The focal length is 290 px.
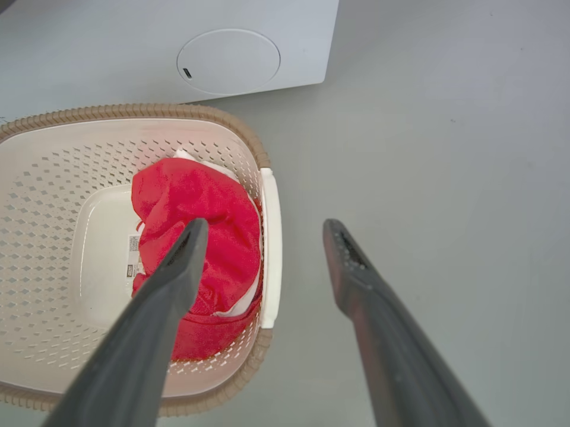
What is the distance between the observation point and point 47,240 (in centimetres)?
35.8

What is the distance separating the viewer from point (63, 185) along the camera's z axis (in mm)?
358

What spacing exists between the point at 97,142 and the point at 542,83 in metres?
0.599

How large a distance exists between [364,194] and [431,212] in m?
0.082

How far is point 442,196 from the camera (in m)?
0.379

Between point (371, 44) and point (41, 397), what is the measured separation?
0.581 m

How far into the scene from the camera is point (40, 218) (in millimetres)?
347

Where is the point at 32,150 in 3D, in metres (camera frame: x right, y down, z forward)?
(-0.279, -0.070, 0.294)

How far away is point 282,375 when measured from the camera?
326 millimetres

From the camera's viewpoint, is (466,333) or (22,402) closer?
(22,402)

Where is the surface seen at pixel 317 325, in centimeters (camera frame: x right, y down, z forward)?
(3.7, 12.8, 33.9)

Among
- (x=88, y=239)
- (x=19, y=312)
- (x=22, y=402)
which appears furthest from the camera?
(x=88, y=239)

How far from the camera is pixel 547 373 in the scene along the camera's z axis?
0.323 meters

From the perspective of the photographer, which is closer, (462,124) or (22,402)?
(22,402)

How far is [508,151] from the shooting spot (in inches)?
15.90

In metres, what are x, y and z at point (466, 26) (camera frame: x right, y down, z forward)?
(0.278, -0.287, 0.459)

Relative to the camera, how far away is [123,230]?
0.398 meters

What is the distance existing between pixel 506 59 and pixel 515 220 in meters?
0.252

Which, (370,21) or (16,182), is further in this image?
(370,21)

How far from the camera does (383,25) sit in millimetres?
463

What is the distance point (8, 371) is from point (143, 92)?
0.345 m

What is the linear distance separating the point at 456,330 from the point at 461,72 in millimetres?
357

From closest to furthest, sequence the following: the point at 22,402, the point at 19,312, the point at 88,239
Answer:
the point at 22,402, the point at 19,312, the point at 88,239
